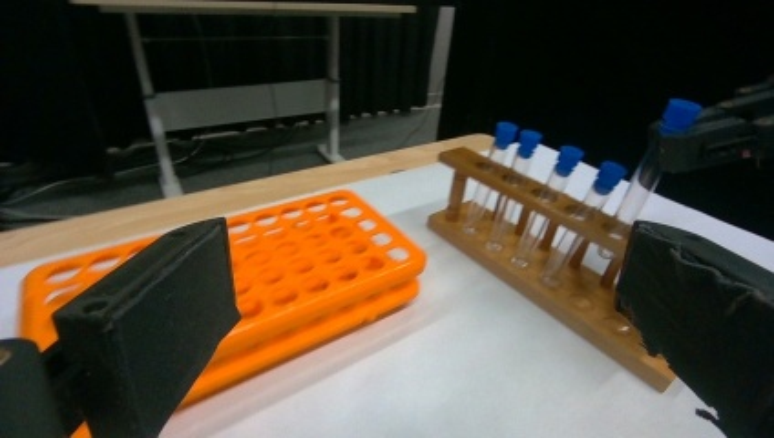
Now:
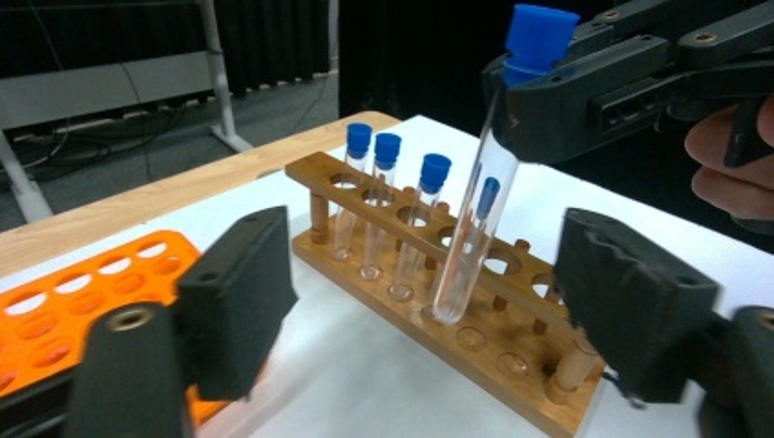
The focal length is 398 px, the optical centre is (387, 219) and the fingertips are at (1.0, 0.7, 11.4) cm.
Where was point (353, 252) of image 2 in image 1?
[480, 231]
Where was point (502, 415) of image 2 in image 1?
[605, 363]
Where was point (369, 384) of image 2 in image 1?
[492, 323]
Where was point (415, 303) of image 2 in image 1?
[532, 272]
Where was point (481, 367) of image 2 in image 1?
[589, 323]
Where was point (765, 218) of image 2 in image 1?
out of view
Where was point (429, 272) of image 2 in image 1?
[544, 253]
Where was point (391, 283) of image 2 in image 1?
[512, 256]
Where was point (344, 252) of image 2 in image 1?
[472, 230]
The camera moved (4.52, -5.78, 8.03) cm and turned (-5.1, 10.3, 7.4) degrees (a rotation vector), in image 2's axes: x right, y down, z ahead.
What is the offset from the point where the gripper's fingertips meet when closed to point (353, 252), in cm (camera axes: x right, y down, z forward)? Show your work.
In image 1: (480, 231)
Lens distortion: small
Corrected for the turn = (480, 231) rotated by (5.1, -10.3, -7.4) degrees = (406, 188)
Disparity in y = 188 - 252 = -64 px
Pixels from centre = 188 - 219 = -31 px
Depth = (focal length * move down - pixels from centre * move ahead) / disparity = (398 * (-5.78) - (-31) * 8.03) / (-64) = (-2300.44 - (-248.93)) / (-64) = -2051.51 / (-64) = 32.1 cm
Right of the camera = (x - centre x) * depth / focal length = (353 - 387) * 32.1 / 398 = -2.7 cm
Down from the camera = (y - centre y) * depth / focal length = (252 - 219) * 32.1 / 398 = 2.7 cm
Offset = (right, down, depth) - fingertips = (-2.7, 2.7, 32.1) - (1.0, 0.7, 11.4) = (-3.7, 2.0, 20.7) cm
Between the fingers? no
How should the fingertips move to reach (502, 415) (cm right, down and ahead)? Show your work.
In image 1: (605, 363)
Lens distortion: small
Corrected for the turn = (605, 363) rotated by (5.1, -10.3, -7.4) degrees = (528, 293)
Disparity in y = 293 - 415 = -122 px
Pixels from centre = 293 - 219 = 74 px
Depth = (focal length * move down - pixels from centre * move ahead) / disparity = (398 * (-5.78) - 74 * 8.03) / (-122) = (-2300.44 - 594.22) / (-122) = -2894.66 / (-122) = 23.7 cm
Right of the camera: about 7.0 cm
Down from the camera: about 11.7 cm
Offset = (right, down, depth) - fingertips = (7.0, 11.7, 23.7) - (1.0, 0.7, 11.4) = (6.0, 11.0, 12.3) cm
Between the fingers? no
